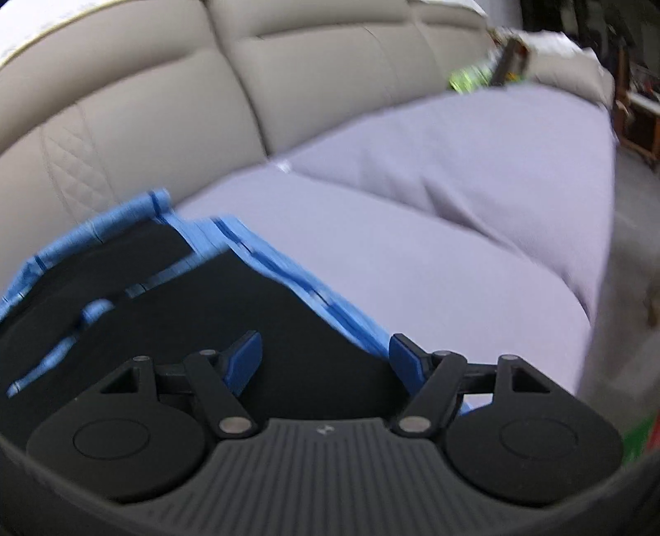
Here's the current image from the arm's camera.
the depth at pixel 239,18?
Pixel 239,18 has a depth from the camera of 47.1 cm.
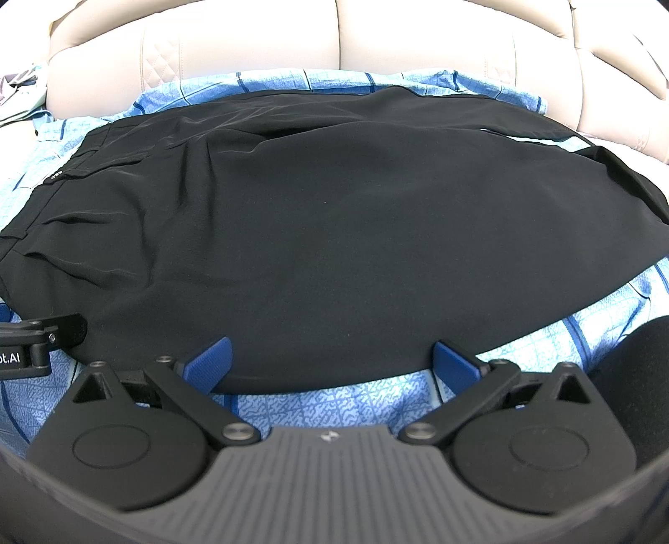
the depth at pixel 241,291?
Pixel 241,291 has a depth from the camera of 13.4 cm.
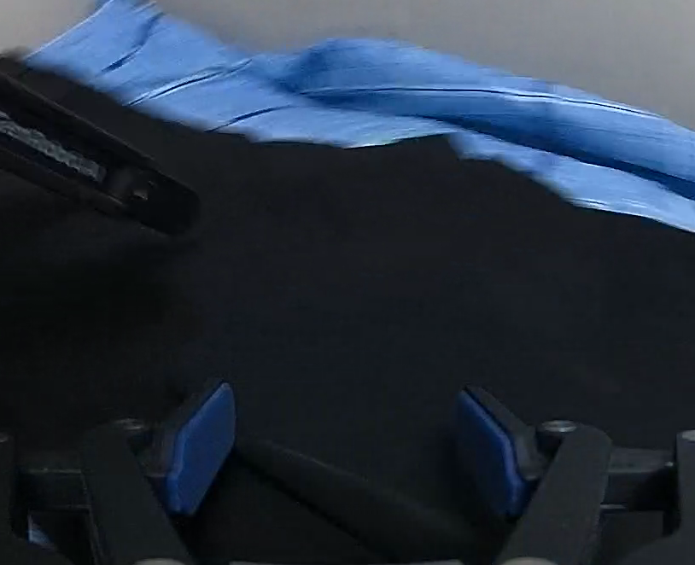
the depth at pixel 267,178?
Pixel 267,178 has a depth from the camera of 23.9 cm.
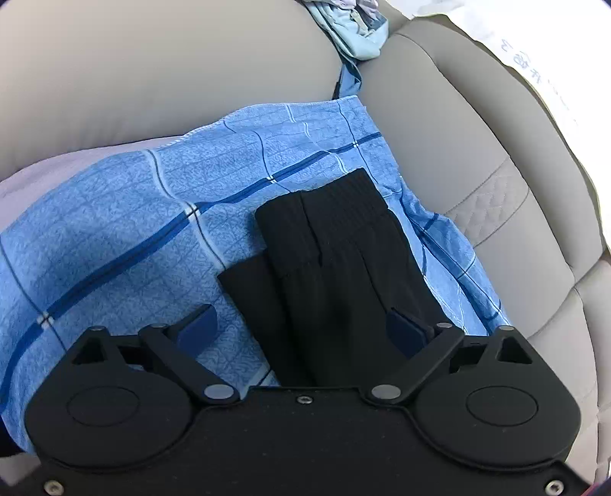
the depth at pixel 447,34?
Pixel 447,34 has a depth from the camera of 43.1 cm.
